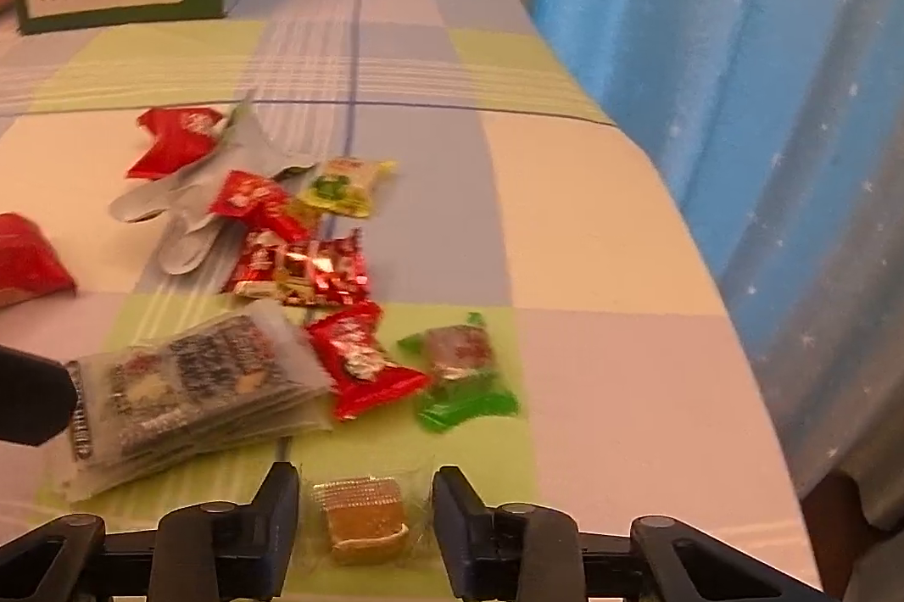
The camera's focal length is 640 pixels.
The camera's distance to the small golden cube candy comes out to 6.3 in.
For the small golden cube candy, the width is 0.8 in.
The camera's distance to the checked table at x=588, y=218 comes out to 11.3 in.
